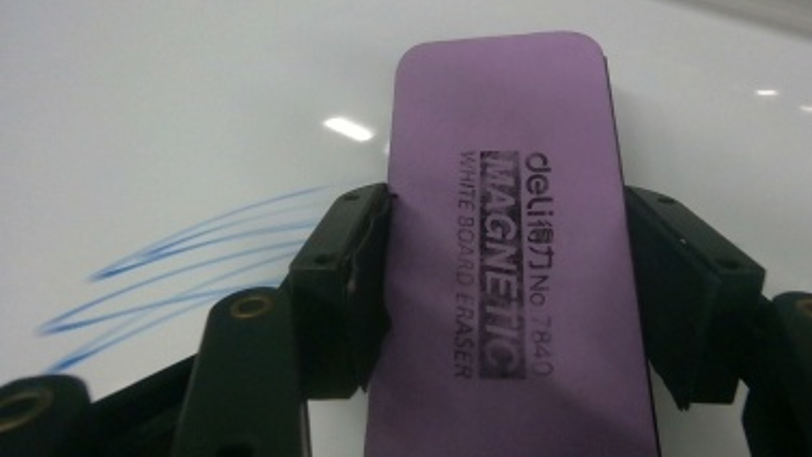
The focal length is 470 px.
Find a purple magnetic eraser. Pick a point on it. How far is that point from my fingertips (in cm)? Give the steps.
Where the fingertips would meet: at (493, 225), depth ~ 11.2 cm
Purple magnetic eraser: at (509, 376), depth ~ 7.6 cm
Ahead = object depth - fingertip depth = 7.6 - 11.2 = -3.6 cm
Right of the fingertips ~ 0.0 cm
Down from the fingertips ~ 2.2 cm
Distance = sqrt(ahead**2 + right**2 + down**2) = sqrt((-3.6)**2 + 0.0**2 + 2.2**2) = 4.2 cm
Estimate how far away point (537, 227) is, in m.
0.083
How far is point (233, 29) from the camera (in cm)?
16.3
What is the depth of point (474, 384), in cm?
7.6
